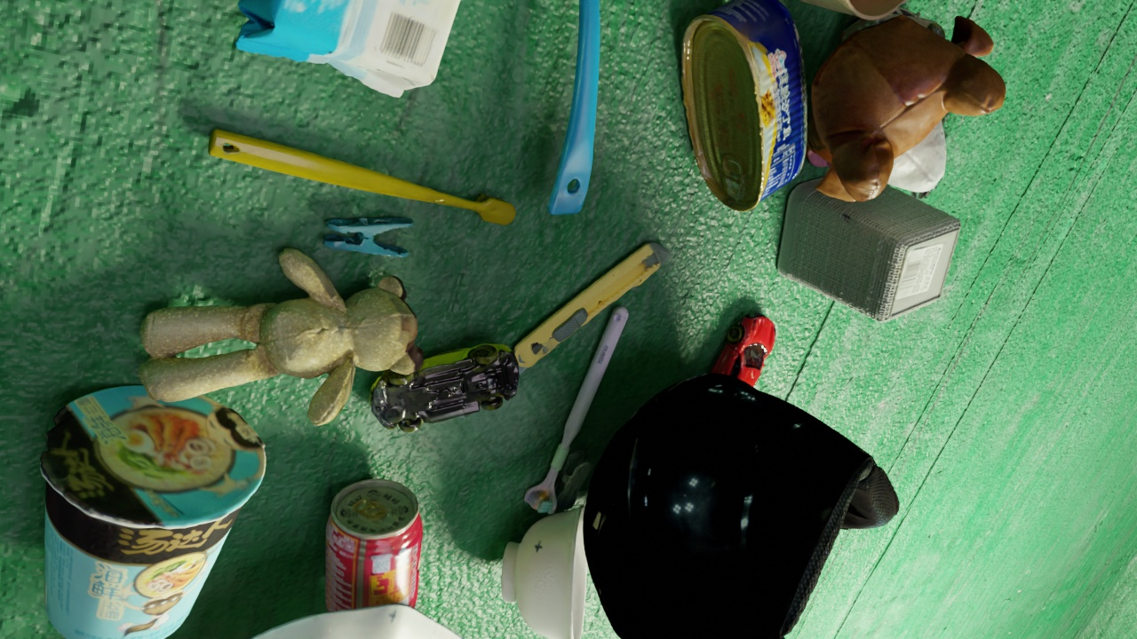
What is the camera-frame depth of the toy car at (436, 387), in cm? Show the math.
Opposite edges: (371, 407), (520, 367)
Physical span parallel to the image plane ≈ 10.7 cm
Apparent span = sqrt((520 - 371)^2 + (407 - 367)^2) = 154 px
Focal length ≈ 820 px
Depth = focal length * physical span / apparent span = 820 * 10.7 / 154 = 57.0 cm
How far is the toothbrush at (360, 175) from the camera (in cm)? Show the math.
Opposite edges: (209, 140), (514, 217)
Physical span parallel to the image plane ≈ 18.6 cm
Apparent span = sqrt((514 - 209)^2 + (217 - 140)^2) = 315 px
Depth = focal length * physical span / apparent span = 820 * 18.6 / 315 = 48.4 cm
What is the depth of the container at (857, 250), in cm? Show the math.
Opposite edges: (786, 204), (945, 278)
Physical span parallel to the image plane ≈ 14.9 cm
Apparent span = sqrt((945 - 786)^2 + (278 - 204)^2) = 175 px
Depth = focal length * physical span / apparent span = 820 * 14.9 / 175 = 69.8 cm
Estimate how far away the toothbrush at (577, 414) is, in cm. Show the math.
Opposite edges: (615, 308), (538, 512)
Physical span parallel to the image plane ≈ 17.8 cm
Apparent span = sqrt((615 - 538)^2 + (512 - 308)^2) = 218 px
Depth = focal length * physical span / apparent span = 820 * 17.8 / 218 = 67.0 cm
